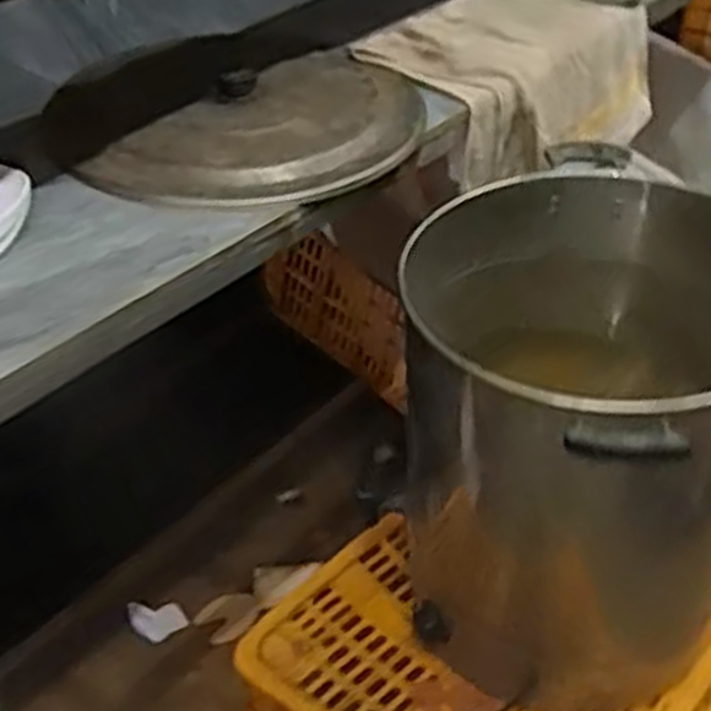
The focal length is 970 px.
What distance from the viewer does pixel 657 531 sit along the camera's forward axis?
1.00 meters

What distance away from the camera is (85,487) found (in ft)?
5.89

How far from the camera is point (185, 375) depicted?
6.354ft

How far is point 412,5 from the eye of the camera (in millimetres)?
1322

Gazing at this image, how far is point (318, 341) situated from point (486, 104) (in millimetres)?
932

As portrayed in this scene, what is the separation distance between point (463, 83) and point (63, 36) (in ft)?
1.85

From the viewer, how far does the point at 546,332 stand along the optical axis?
118.3cm

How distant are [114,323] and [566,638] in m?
0.63

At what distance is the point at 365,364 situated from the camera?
1.90 m

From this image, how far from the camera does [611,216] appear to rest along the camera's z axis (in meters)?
1.12

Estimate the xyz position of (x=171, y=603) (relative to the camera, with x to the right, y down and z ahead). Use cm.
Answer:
(-33.1, 44.6, 172.0)

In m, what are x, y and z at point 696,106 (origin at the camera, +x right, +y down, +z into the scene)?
(0.745, -0.542, 2.167)

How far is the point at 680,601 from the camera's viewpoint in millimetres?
1022

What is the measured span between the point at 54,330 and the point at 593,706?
0.73m

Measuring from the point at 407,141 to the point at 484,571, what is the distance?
0.53 metres

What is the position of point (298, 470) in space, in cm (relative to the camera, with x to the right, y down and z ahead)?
(-11.0, 22.1, 185.0)

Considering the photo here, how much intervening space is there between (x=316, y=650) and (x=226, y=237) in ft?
1.88

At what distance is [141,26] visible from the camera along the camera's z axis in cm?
133.9
